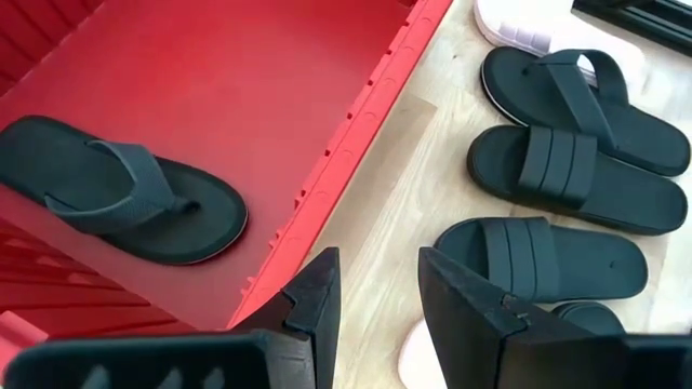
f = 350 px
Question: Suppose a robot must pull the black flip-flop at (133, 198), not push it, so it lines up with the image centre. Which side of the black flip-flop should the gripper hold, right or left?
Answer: right

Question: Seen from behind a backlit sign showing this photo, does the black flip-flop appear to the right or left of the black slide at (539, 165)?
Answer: right

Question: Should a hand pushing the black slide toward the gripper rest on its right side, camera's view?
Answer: yes

